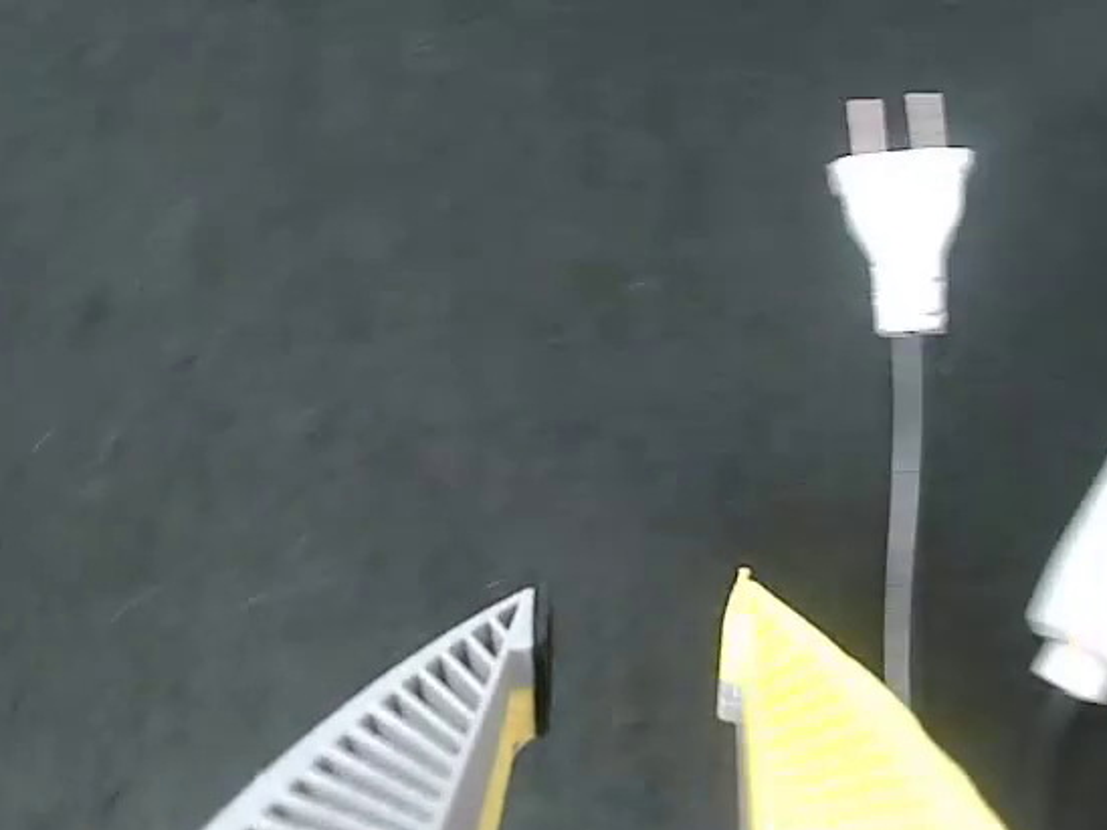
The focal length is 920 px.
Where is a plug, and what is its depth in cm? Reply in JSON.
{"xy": [901, 196], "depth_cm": 19.8}
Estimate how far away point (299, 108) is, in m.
0.227
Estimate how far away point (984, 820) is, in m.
0.087
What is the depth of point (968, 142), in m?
0.207
